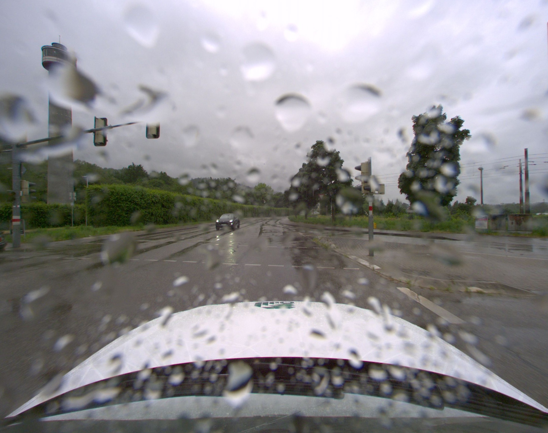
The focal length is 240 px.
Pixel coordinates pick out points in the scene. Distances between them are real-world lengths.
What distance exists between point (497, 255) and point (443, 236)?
23.0 feet

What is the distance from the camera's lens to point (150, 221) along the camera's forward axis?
2561cm

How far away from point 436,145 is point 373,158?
13.5 m

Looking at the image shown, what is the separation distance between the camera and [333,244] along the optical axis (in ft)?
36.0

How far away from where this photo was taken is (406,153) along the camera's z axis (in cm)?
2072

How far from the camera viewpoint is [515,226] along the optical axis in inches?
649

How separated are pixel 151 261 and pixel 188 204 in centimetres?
2668

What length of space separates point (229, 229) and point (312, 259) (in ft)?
47.8

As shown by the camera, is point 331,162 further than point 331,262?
Yes

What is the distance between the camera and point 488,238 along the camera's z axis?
1455 centimetres

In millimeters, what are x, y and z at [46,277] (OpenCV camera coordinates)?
(-5598, 1463, 5962)

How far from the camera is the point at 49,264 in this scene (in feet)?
25.2

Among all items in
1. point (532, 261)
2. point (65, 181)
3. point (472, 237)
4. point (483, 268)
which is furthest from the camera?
point (65, 181)

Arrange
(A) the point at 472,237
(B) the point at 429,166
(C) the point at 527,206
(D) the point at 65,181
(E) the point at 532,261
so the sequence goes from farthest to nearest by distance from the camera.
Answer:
(D) the point at 65,181
(C) the point at 527,206
(B) the point at 429,166
(A) the point at 472,237
(E) the point at 532,261

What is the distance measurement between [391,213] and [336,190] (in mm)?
52977

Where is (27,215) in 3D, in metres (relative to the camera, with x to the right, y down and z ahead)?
(-23.70, -0.11, 23.06)

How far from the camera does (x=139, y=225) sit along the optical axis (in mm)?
21081

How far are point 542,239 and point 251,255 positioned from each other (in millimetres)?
16318

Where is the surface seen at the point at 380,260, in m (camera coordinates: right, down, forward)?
(3.27, 1.33, 7.62)

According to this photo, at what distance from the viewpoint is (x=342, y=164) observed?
89.7ft

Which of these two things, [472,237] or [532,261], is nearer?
[532,261]

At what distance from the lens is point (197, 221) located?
120 ft
